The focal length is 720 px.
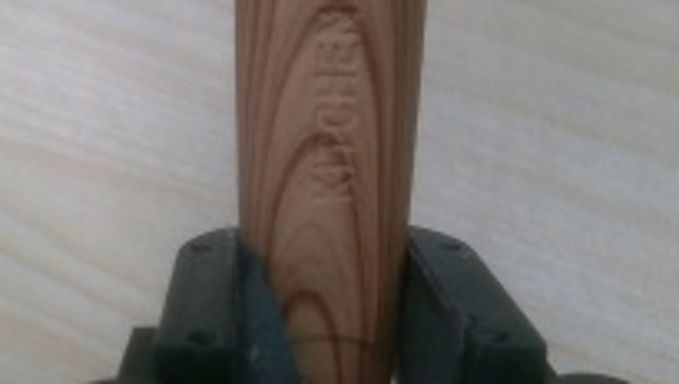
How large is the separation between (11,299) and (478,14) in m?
0.123

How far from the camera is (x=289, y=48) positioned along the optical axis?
0.087 meters

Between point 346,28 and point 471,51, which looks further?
point 471,51

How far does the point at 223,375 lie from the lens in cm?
7.3

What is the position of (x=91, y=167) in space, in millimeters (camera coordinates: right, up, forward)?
(-56, 6, 158)

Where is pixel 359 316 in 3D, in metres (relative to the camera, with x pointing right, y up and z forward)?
(0.002, -0.016, 0.094)

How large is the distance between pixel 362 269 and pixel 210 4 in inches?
3.88

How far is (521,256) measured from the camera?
160 millimetres

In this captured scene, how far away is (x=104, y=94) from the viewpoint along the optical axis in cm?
16.2

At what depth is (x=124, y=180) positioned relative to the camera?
0.517ft

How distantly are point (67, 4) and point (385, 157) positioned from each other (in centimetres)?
11.0

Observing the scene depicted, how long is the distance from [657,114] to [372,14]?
105 mm

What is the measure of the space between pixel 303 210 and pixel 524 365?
32 mm

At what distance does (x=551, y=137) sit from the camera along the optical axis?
16.6cm

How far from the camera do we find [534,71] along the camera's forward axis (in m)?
0.169

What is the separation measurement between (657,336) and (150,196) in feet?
0.372

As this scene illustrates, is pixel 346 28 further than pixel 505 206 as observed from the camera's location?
No

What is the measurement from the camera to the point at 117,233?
15.5cm

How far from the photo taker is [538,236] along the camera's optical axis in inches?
6.37

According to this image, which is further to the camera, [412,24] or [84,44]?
[84,44]

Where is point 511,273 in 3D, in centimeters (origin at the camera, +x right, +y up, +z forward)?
(3.6, -1.8, 15.9)
